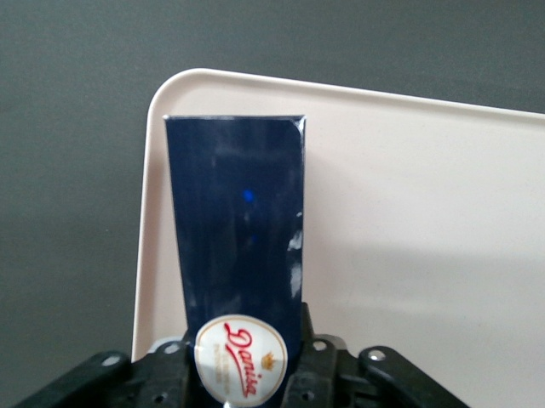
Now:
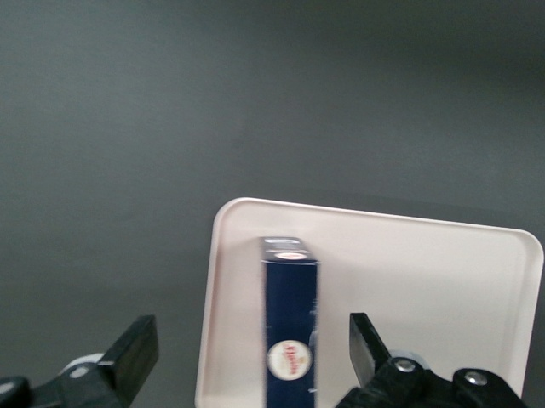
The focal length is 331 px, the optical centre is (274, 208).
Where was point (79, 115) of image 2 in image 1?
out of view
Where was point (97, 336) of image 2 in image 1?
out of view
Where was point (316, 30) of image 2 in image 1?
out of view
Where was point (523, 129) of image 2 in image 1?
out of view
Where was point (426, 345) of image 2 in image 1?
[506, 319]
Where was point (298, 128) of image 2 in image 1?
out of view
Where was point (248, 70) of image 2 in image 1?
out of view
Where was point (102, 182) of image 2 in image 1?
out of view
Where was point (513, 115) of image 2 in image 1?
out of view
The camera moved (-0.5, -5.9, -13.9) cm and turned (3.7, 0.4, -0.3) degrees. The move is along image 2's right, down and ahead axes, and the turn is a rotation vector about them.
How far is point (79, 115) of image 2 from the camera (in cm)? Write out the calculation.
In image 1: out of view, so can't triangulate
Estimated depth ≈ 34.1 cm
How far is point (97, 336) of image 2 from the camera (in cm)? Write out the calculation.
In image 1: out of view, so can't triangulate
Estimated depth ≈ 35.6 cm
